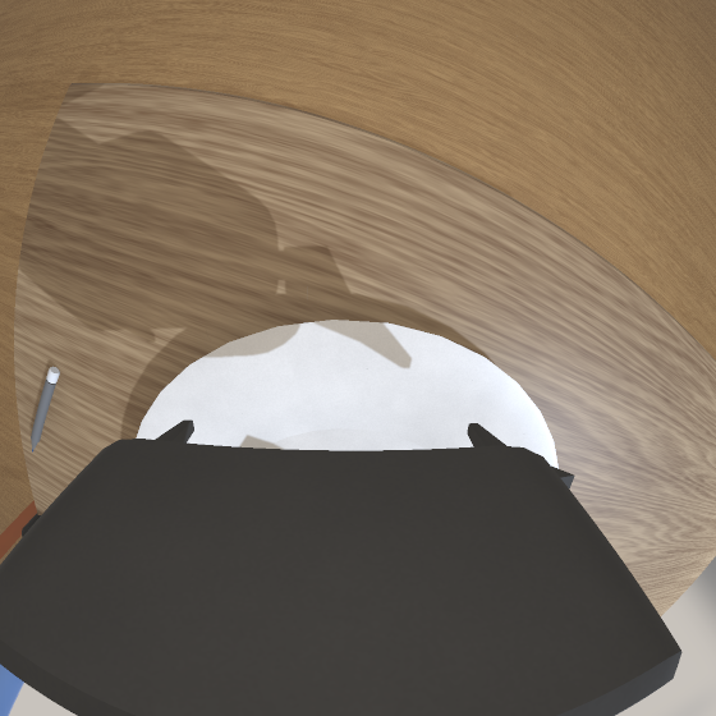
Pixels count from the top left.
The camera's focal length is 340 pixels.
additional distance pixel (x=701, y=508) beyond pixel (x=120, y=232): 8.8cm
depth of the pen at (x=44, y=405): 15.0cm
estimated 3D distance, pixel (x=694, y=215) to the pen at (x=44, y=405): 210.2cm
range pixel (x=701, y=508) to pixel (x=472, y=288): 39.9cm
sensor-to-pixel (x=486, y=299) distance: 14.9cm
farthest of pixel (x=547, y=276) and pixel (x=597, y=83): pixel (x=597, y=83)
line length pixel (x=120, y=232) to pixel (x=547, y=276): 21.0cm
